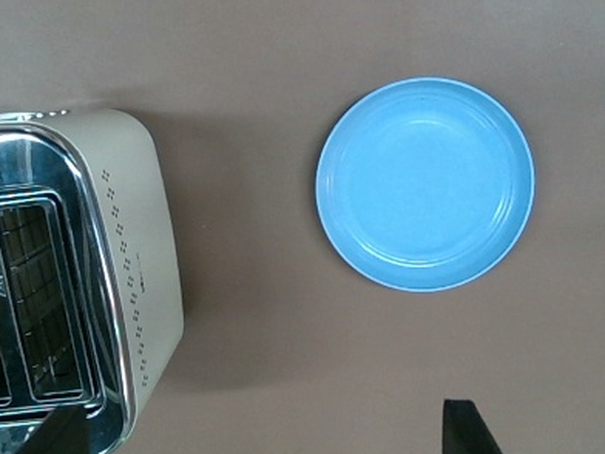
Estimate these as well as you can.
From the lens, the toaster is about 387 millimeters away.
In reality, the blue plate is 198 millimeters wide.
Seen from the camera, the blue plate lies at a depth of 558 millimeters.
